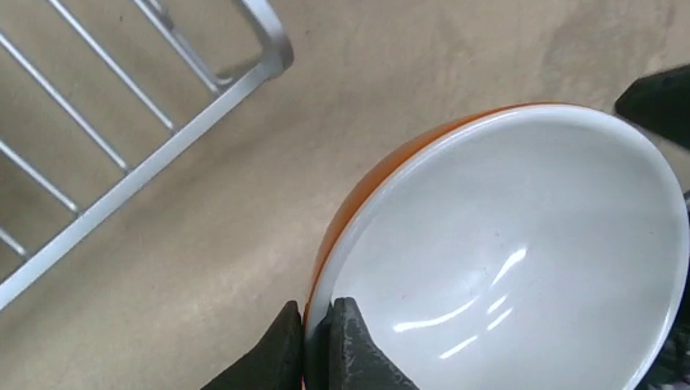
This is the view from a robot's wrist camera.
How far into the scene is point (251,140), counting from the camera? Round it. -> Somewhere near 28 centimetres.
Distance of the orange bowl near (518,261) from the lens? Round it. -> 17 centimetres from the camera.
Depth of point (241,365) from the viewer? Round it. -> Point (241,365) sits about 10 centimetres away.
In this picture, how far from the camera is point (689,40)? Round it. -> Approximately 44 centimetres.
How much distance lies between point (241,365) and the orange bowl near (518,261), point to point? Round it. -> 11 centimetres
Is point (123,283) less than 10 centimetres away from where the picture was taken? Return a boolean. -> False
